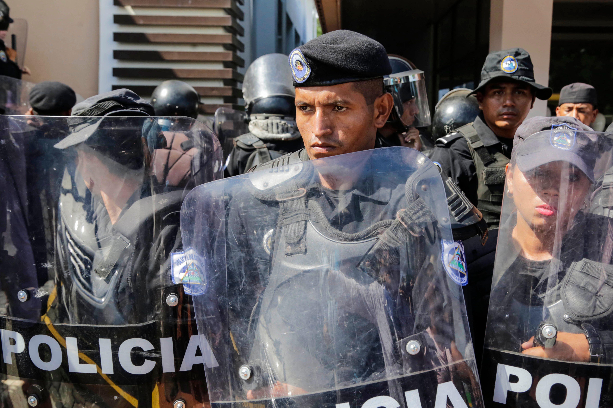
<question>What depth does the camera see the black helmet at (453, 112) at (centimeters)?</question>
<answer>338.3</answer>
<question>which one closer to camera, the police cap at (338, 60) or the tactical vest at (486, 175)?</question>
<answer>police cap</answer>
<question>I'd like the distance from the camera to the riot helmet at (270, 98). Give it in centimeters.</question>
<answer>310.5</answer>
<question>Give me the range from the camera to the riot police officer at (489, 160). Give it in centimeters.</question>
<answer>249.6</answer>
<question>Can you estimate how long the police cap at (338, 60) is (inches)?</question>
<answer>8.4</answer>
